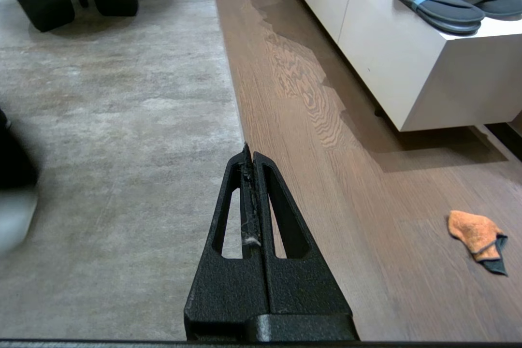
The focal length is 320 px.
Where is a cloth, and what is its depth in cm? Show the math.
Position in the image: (473, 228)
Opposite edges: (469, 251), (496, 226)
Apparent size = √((496 - 469)² + (251 - 226)²) = 37 px
Physical size ≈ 9.6 cm
Depth = focal length · physical size / apparent size = 320 · 9.6 / 37 = 83.0 cm
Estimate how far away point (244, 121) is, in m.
1.199
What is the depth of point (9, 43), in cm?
164.5
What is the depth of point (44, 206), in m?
0.957
